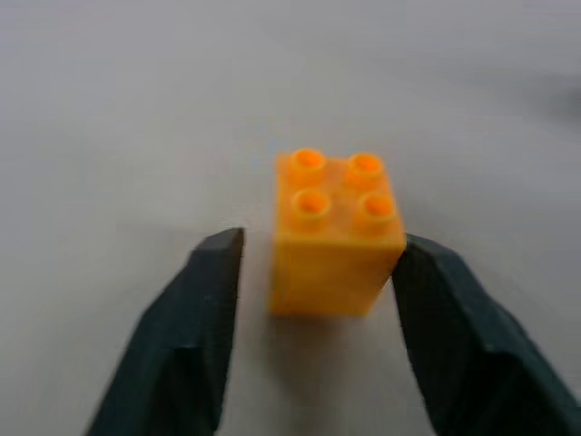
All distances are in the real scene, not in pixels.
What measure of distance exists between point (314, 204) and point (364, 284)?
2.4 centimetres

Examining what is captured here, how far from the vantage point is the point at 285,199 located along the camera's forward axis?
9.0cm

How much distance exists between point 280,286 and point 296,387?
24mm

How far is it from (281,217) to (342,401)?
0.045 meters

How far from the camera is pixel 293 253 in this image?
0.270ft

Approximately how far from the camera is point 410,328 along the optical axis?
0.085m

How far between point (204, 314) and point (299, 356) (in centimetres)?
3.8

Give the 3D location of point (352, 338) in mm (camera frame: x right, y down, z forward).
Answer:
(17, 32, 96)

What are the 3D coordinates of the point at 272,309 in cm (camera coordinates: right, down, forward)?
(-0.5, 2.5, 9.9)

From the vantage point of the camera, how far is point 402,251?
8.4 centimetres

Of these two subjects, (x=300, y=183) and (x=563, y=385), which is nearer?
(x=563, y=385)

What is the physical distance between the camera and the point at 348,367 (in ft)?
0.295

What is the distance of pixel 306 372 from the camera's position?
8.9 centimetres

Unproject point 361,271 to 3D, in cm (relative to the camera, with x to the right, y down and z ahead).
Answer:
(1.7, 1.2, 8.6)

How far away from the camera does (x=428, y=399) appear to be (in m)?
0.072

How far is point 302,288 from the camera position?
3.54 inches

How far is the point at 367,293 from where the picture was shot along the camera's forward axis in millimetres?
94

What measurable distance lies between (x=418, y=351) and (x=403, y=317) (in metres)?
0.011

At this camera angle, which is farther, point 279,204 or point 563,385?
point 279,204
